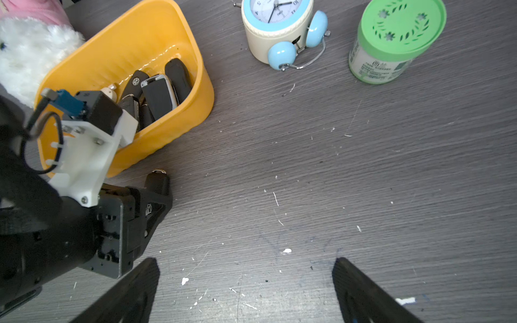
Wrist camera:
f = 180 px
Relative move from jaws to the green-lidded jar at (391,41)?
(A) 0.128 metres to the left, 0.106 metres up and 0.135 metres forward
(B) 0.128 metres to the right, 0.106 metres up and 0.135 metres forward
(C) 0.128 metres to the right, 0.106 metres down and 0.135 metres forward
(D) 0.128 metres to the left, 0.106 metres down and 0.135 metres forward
B
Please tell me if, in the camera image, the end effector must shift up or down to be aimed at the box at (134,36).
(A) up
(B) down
A
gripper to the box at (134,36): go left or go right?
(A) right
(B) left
B
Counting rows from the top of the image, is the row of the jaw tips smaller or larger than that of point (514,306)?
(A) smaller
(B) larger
A
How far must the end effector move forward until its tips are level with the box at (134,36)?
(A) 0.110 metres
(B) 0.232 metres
B
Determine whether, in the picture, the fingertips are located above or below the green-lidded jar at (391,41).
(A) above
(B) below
B
